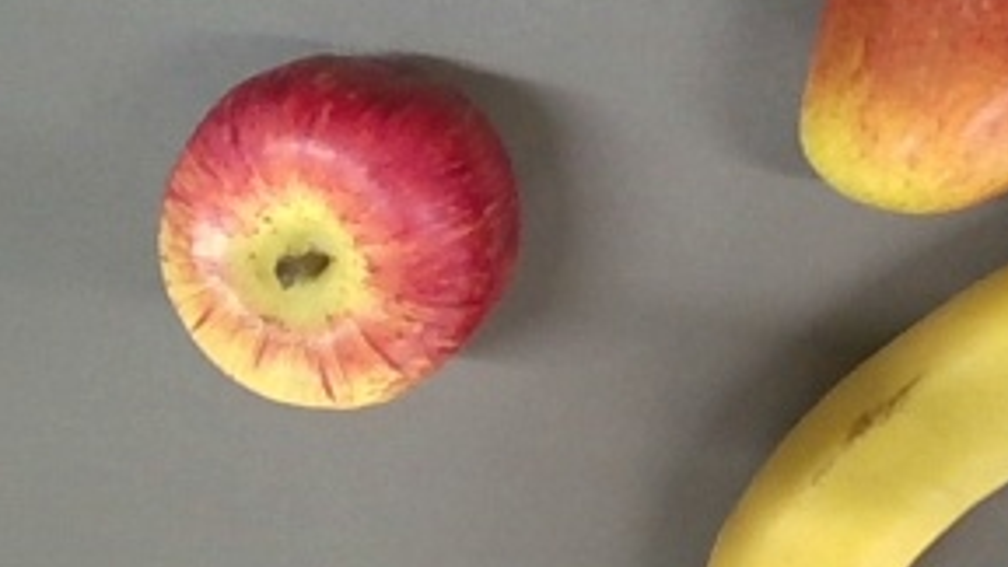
The picture puts the small red apple at x=344, y=197 at a depth of 26.0 cm.
For the small red apple at x=344, y=197, the width is 7.4 cm.
